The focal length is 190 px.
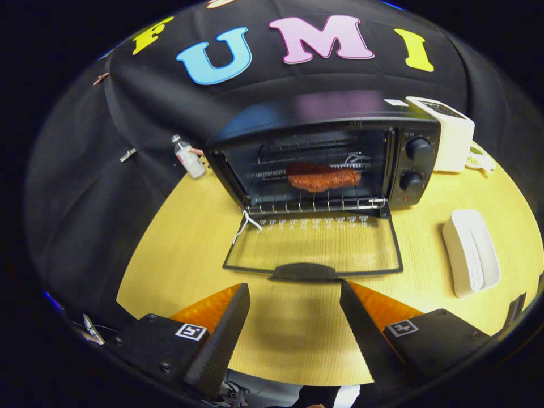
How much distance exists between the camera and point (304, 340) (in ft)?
0.568

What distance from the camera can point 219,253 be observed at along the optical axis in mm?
333

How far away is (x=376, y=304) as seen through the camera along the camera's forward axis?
3.48 inches

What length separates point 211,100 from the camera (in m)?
0.648

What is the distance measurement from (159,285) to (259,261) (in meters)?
0.254

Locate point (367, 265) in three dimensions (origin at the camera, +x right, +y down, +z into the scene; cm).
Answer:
(13.4, 10.0, 22.4)

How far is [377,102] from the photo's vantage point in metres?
0.203

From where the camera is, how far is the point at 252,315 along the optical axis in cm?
22.6

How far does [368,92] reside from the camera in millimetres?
261

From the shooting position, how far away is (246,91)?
0.619 meters

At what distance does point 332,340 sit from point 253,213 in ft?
0.848

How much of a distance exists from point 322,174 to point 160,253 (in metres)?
0.431

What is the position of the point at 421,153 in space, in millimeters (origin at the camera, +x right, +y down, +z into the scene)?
(178, -75, 163)

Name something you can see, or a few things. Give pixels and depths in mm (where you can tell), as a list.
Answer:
- small white bottle [190,158]: 550 mm
- wire rack [315,201]
- black toaster oven [321,152]
- white appliance [448,136]
- door handle [304,272]: 218 mm
- white plate-like dish [471,253]

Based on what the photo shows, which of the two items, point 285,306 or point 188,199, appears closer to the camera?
point 285,306

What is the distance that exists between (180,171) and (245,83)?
0.599 m

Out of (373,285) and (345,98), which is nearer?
(373,285)

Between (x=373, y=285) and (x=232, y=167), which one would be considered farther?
(x=232, y=167)
